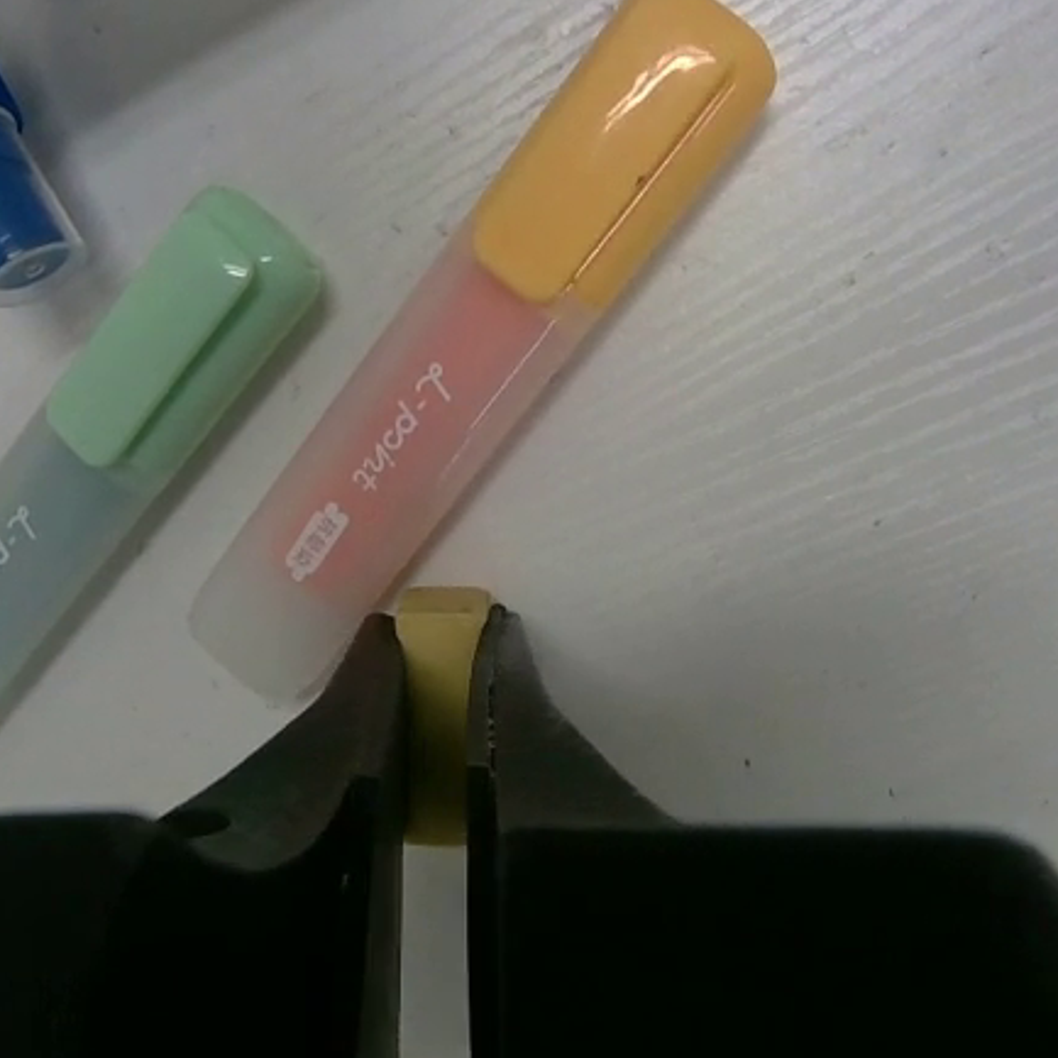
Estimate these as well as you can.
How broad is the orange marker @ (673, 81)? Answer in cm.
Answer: That'd be about 2.4 cm.
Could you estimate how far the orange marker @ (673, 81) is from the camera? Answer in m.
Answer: The depth is 0.125 m.
